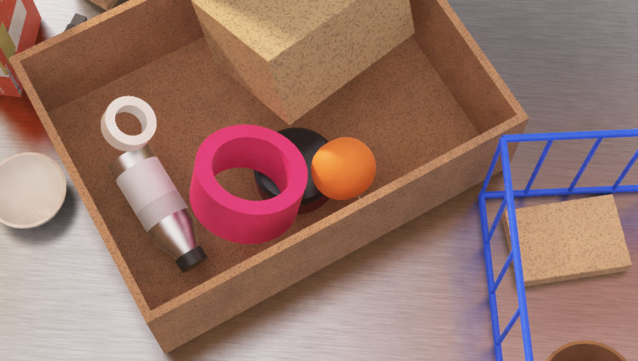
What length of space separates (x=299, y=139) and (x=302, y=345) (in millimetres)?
207

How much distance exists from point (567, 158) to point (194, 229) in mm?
394

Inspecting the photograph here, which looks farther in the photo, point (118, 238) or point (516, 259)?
point (118, 238)

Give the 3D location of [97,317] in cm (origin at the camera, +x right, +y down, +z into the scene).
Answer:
(-21.9, 13.5, 108.2)

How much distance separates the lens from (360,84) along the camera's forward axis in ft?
3.849

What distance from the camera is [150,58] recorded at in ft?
3.854

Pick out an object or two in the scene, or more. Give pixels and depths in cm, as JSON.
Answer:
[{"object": "bowl", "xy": [30, 189], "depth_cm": 112.8}]

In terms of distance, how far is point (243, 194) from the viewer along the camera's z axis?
1.127 meters

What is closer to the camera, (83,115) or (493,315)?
(493,315)

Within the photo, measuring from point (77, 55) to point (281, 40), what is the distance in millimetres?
225

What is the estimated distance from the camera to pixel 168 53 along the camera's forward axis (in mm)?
1186

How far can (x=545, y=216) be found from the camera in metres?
1.099

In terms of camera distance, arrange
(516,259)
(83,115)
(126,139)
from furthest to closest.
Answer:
(83,115)
(126,139)
(516,259)

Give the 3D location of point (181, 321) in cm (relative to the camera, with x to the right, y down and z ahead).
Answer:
(-12.6, 12.9, 100.6)

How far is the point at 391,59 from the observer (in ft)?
3.887

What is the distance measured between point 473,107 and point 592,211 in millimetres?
159

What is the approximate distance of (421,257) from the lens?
1.105 metres

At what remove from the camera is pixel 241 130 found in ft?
3.467
